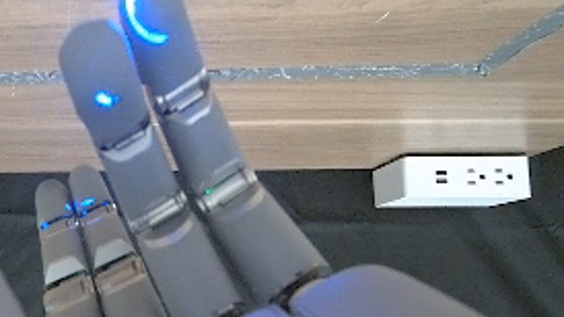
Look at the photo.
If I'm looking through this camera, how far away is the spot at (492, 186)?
608 mm
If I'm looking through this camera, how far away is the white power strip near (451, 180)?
592 mm
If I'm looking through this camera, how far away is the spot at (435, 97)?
425 mm
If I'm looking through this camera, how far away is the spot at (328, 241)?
604 mm
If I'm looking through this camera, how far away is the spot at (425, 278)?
621 mm
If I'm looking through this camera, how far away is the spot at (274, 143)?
495 mm
